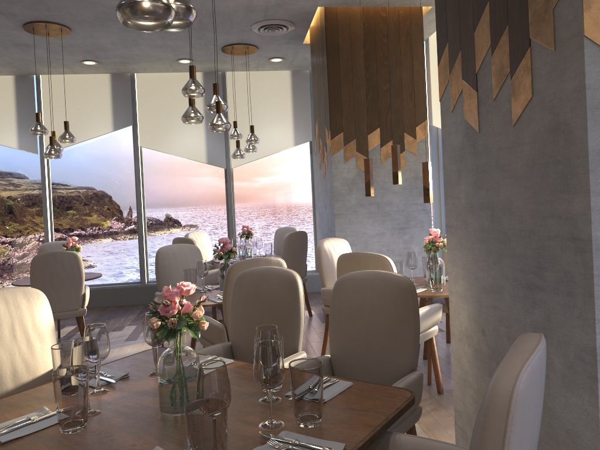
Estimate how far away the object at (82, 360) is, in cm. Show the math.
Edge pixels: (88, 336), (89, 416)
Real span ≈ 25.7 cm
Span in pixels = √((89 − 88)² + (416 − 336)²) = 80 px
Focal length ≈ 520 px
Distance = focal length × real span / span in pixels = 520 × 25.7 / 80 = 167.1 cm
